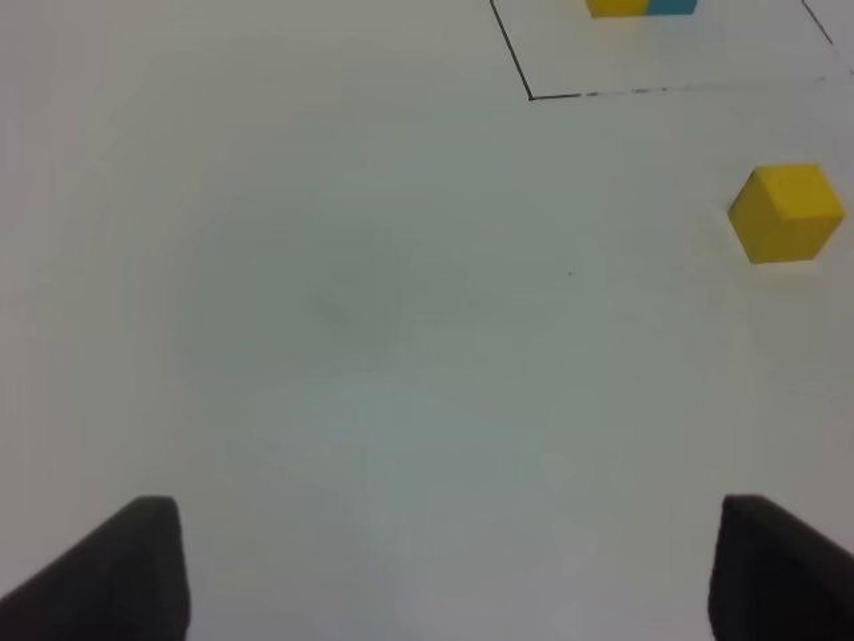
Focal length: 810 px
Question: Is the gripper currently to the right of the loose yellow cube at x=786, y=211, so that it must move left?
Answer: no

Question: Tell me the distance from the viewpoint to the loose yellow cube at x=786, y=211. In centimetres, please.
Answer: 43 cm

